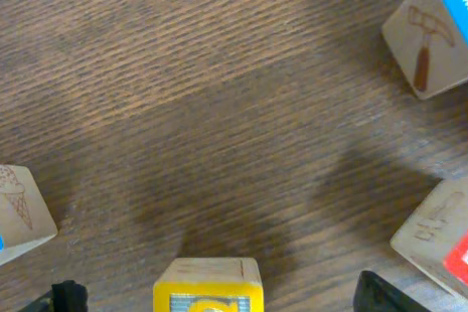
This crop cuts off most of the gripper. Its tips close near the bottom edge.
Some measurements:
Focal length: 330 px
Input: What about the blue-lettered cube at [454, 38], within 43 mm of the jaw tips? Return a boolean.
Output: false
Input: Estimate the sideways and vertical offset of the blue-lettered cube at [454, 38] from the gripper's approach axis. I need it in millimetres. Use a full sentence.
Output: The sideways and vertical offset from the gripper's axis to the blue-lettered cube at [454, 38] is 68 mm right and 68 mm up.
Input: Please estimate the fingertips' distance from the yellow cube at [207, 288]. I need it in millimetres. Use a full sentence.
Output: Measured from the fingertips, the yellow cube at [207, 288] is 5 mm away.
